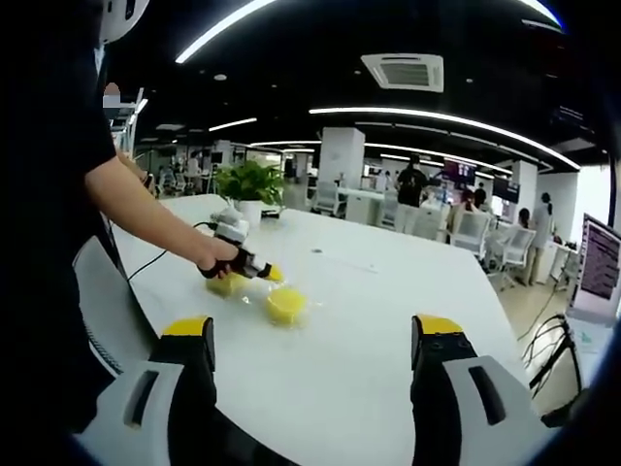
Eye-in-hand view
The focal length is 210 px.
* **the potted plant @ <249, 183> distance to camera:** 90 centimeters.
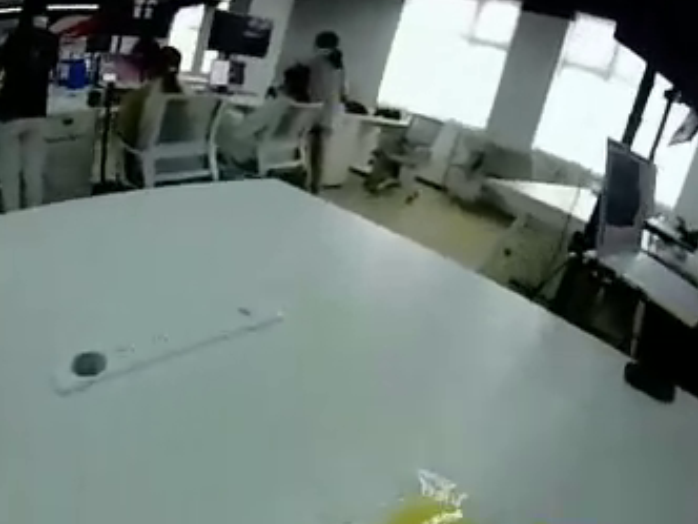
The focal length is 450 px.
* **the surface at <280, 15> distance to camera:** 618 centimeters.
